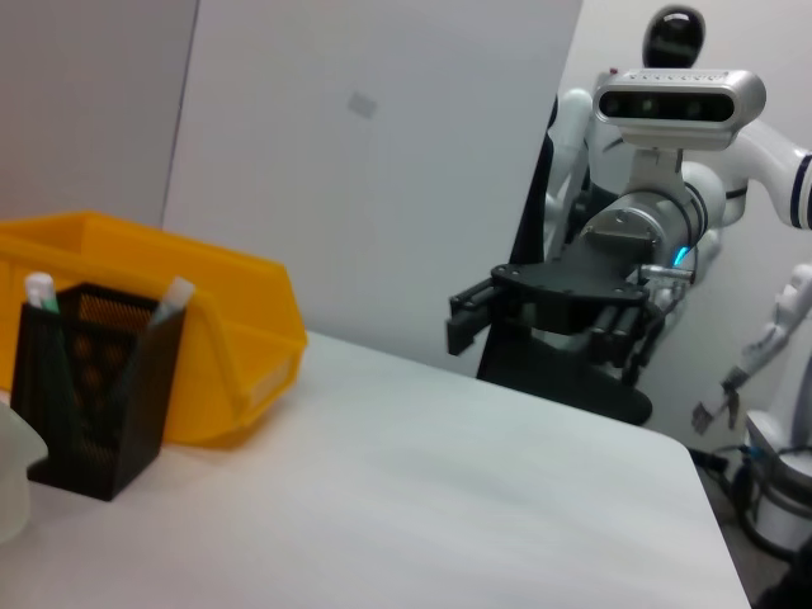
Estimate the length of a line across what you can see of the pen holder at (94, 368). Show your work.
Actual size ≈ 12.8 cm
Opposite edges: (71, 490), (107, 290)
Apparent size = √((107 − 71)² + (490 − 290)²) = 203 px
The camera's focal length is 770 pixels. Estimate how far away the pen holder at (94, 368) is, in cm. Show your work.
Depth = focal length × actual size / apparent size = 770 × 12.8 / 203 = 48.6 cm
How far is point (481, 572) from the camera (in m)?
0.48
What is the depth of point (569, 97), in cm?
229.3
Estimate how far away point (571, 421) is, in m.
0.78
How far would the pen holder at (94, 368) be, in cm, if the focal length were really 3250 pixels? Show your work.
Depth = focal length × actual size / apparent size = 3250 × 12.8 / 203 = 204.9 cm
